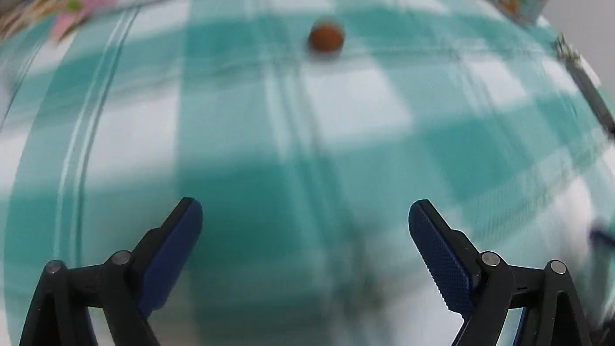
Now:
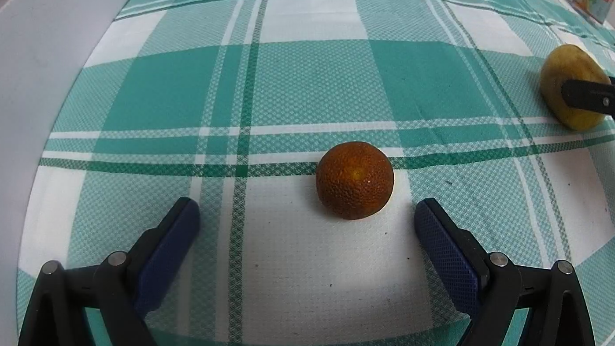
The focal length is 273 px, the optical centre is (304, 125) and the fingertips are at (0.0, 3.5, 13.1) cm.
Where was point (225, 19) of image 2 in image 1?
[68, 139]
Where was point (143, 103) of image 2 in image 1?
[19, 248]
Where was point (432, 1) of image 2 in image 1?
[278, 72]
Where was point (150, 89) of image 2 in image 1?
[21, 233]
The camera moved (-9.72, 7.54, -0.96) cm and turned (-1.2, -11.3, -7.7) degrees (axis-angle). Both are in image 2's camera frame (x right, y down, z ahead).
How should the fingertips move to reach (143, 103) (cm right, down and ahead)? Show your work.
Same point in image 1: (19, 248)
Lens distortion: too large to triangulate
Depth by eye ≈ 15.3 cm
Right of the camera ≈ -10.3 cm
Down from the camera ≈ -1.4 cm
From the fingertips = (right, down, depth) − fingertips = (-10.3, -1.4, 15.3) − (0.0, 3.5, 13.1) = (-10.3, -4.9, 2.2) cm
Would closing now pinch that exact spot? no
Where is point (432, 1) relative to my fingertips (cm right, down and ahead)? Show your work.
Same point in image 1: (278, 72)
Lens distortion: too large to triangulate
Depth by eye ≈ 22.7 cm
Right of the camera ≈ 12.7 cm
Down from the camera ≈ -12.3 cm
From the fingertips = (right, down, depth) − fingertips = (12.7, -12.3, 22.7) − (0.0, 3.5, 13.1) = (12.7, -15.8, 9.6) cm
Would closing now pinch that exact spot? no
